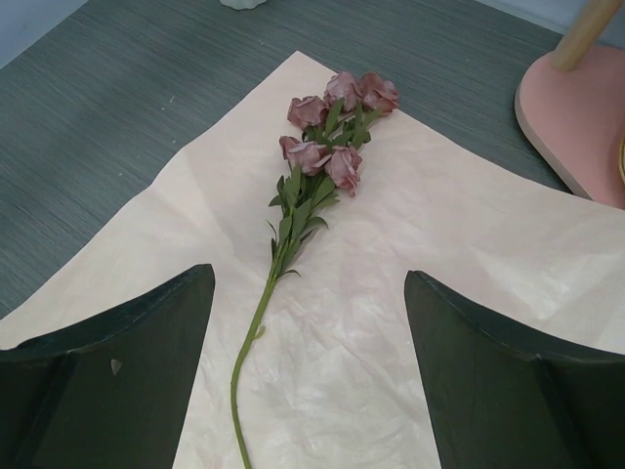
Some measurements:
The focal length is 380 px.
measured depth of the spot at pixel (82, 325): 8.9 cm
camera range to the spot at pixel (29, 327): 37.9 cm
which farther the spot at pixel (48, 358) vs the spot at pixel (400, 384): The spot at pixel (400, 384)
